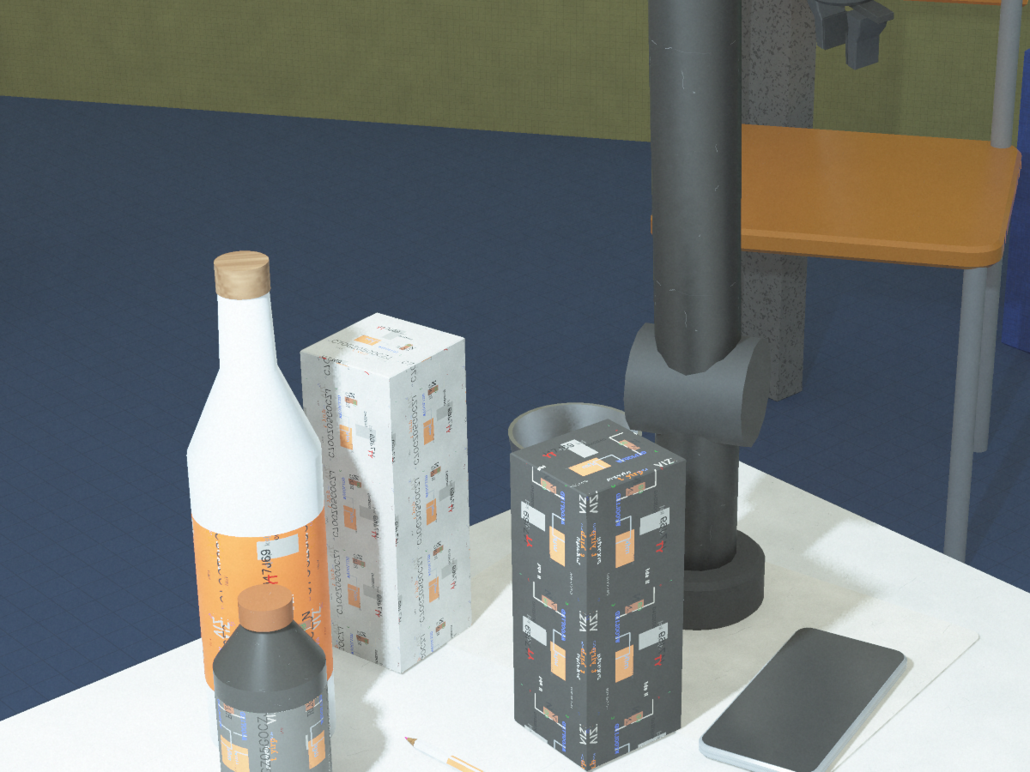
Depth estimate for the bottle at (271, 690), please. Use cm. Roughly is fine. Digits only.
125

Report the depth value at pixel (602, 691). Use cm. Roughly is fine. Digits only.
133

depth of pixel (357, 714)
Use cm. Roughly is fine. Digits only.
140

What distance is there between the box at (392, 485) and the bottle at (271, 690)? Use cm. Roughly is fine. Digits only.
18

